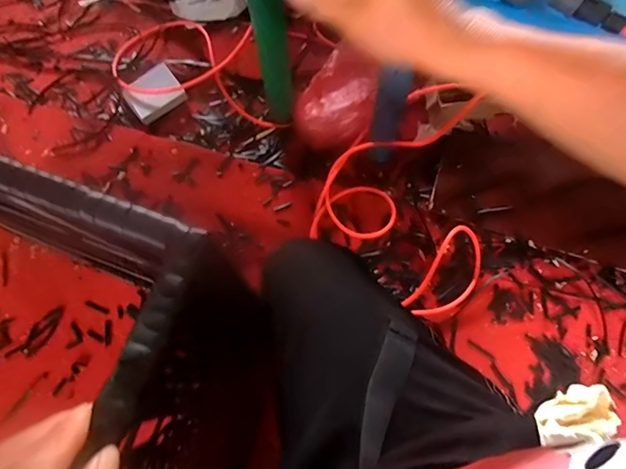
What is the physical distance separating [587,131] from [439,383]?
0.25 m

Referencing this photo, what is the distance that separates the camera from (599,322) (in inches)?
32.07

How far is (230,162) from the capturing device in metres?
0.93

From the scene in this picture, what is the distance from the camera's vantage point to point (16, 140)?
0.97m

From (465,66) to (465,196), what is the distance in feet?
2.25

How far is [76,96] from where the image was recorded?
100.9cm

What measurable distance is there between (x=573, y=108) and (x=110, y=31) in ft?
3.86

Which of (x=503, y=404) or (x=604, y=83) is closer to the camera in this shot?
(x=604, y=83)

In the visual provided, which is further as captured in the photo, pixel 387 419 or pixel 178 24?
pixel 178 24

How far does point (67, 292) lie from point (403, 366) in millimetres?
757

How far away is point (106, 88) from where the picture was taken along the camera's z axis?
3.328 feet

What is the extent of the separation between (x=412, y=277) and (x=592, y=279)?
14.33 inches

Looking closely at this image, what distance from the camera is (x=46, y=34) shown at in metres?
1.09

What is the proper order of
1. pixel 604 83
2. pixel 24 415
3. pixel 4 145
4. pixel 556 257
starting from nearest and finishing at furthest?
pixel 604 83 < pixel 24 415 < pixel 556 257 < pixel 4 145

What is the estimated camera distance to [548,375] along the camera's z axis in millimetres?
791

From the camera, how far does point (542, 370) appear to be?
0.79 metres

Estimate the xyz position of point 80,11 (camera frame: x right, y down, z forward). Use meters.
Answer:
(-0.625, -0.601, 1.113)

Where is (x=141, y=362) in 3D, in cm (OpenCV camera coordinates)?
(-8.3, 6.2, 19.9)

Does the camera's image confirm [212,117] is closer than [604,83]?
No

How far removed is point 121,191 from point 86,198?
750 mm

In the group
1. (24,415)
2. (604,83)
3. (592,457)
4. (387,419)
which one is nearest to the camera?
(592,457)

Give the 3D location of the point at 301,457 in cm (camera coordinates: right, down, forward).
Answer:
(-1.1, 21.0, 38.8)

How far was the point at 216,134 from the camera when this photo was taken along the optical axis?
3.186 feet
